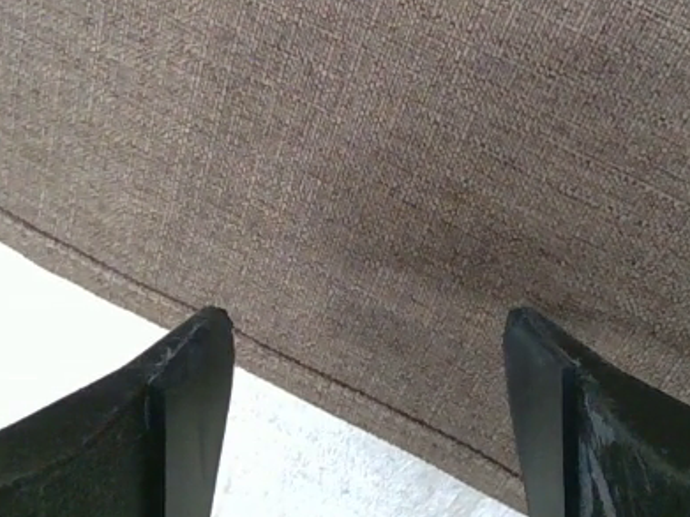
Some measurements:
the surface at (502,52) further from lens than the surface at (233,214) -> No.
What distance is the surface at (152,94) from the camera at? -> Approx. 167 mm.
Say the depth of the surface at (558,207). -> Approx. 149 mm.
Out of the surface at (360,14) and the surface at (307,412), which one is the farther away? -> The surface at (307,412).
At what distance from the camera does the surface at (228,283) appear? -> Approx. 184 mm.
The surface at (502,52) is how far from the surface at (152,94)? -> Approx. 76 mm.
